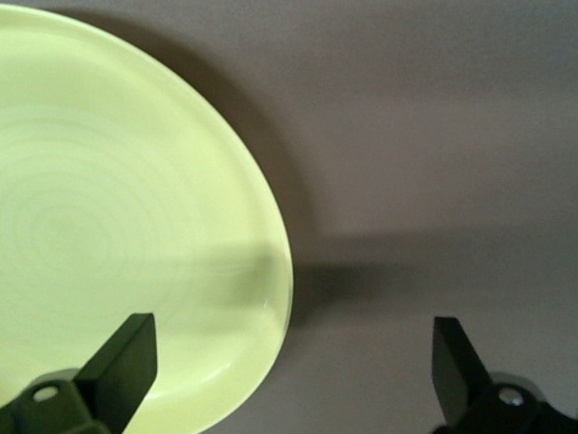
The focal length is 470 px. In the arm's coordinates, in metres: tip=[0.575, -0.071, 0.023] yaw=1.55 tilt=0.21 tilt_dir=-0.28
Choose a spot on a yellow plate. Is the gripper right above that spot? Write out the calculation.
Yellow plate: at (101, 198)
Going straight down, the gripper lands at: (306, 285)
Gap right in the image ≈ -0.077 m
Gap up in the image ≈ 0.038 m
Image right, in the arm's axes = (cos(yaw), sin(yaw)) = (cos(1.55), sin(1.55)) = (0.021, 1.000)
Image up, in the arm's axes = (-sin(yaw), cos(yaw)) = (-1.000, 0.021)
Move = gap right × image right + gap up × image up = -0.077 × (0.021, 1.000) + 0.038 × (-1.000, 0.021) = (-0.040, -0.076) m
New position = tip + move = (0.575, -0.071) + (-0.040, -0.076) = (0.535, -0.147) m
Length of the move = √((-0.040)² + (-0.076)²) = 0.086 m
Lined up (within 0.02 m)? 0.086 ≥ 0.02, so no
